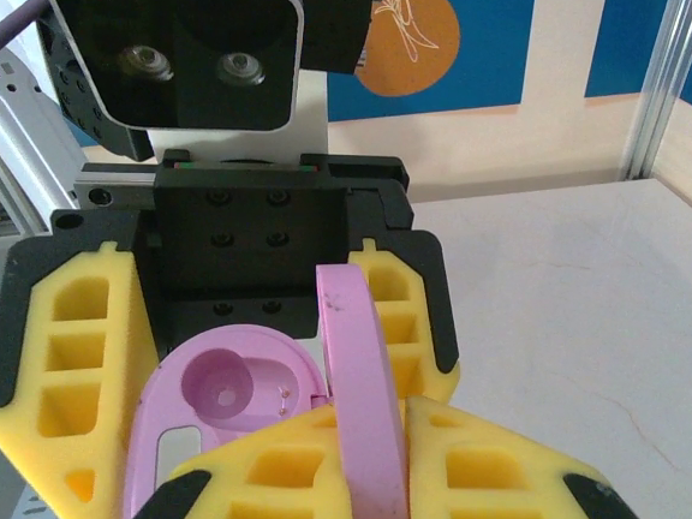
pointing at the lid: required horizontal and vertical move
(in meters) Tell me briefly. Answer: Go 0.003 m to the left and 0.023 m up.
